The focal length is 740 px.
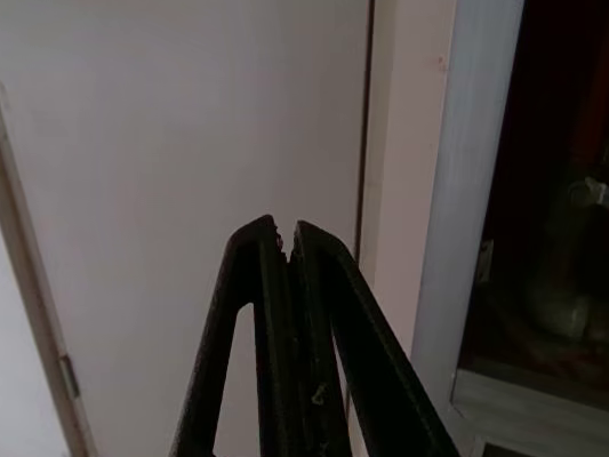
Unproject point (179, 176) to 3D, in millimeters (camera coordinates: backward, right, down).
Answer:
(-926, -154, -64)

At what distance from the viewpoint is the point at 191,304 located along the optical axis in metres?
1.047

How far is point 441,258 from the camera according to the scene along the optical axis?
0.560 metres

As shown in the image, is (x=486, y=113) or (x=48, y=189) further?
(x=48, y=189)

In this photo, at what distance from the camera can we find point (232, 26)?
78.3 centimetres

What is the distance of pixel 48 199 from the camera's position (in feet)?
3.444

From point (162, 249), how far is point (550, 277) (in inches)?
21.58

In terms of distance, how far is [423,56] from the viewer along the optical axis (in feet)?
2.268

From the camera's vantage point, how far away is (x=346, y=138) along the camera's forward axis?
80.3cm

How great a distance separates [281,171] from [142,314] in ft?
1.261

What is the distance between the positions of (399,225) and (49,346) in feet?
2.381

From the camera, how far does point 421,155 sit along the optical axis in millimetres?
742

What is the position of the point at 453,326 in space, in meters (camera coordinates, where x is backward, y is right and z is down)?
(-0.594, 0.115, 0.076)

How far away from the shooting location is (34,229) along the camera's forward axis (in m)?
1.101

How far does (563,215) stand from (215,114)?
411 mm

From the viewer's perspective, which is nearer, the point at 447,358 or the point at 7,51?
the point at 447,358

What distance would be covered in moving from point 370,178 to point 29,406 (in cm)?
88.4

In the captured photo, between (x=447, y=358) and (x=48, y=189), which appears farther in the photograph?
(x=48, y=189)

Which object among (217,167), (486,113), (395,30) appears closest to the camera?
(486,113)

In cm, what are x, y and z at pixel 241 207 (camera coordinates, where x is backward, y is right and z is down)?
(-91.1, -7.6, -2.5)

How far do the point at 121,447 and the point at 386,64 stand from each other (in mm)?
948

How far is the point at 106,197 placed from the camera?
1000 mm

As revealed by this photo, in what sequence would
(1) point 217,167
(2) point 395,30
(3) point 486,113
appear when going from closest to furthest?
(3) point 486,113 → (2) point 395,30 → (1) point 217,167
